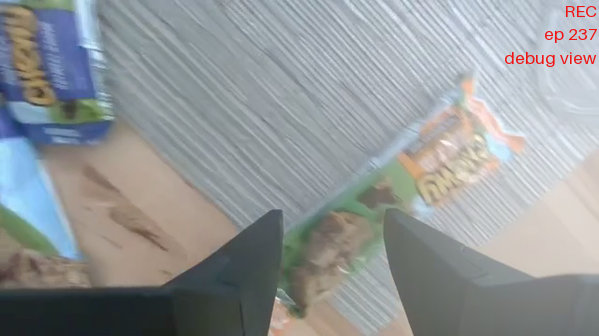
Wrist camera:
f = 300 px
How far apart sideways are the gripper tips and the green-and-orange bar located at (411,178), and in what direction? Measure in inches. right: 1.2
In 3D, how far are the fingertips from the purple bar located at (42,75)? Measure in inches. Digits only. 4.7
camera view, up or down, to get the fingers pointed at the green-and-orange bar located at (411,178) up
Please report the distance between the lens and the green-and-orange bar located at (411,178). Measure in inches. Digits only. 4.6
